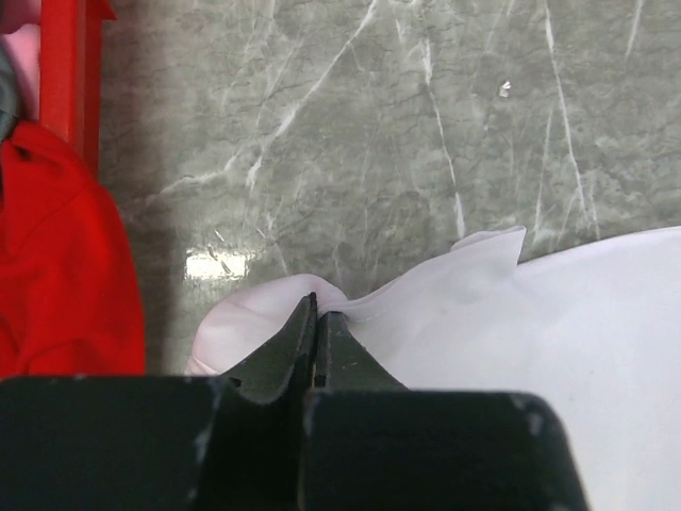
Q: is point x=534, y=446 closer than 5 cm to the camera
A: Yes
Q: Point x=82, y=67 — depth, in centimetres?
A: 19 cm from the camera.
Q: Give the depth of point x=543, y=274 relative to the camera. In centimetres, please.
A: It's roughly 30 cm from the lens.
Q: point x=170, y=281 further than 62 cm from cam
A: No
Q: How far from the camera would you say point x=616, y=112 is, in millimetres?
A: I'd estimate 314 mm.
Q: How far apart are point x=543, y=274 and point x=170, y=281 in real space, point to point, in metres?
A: roughly 0.25 m
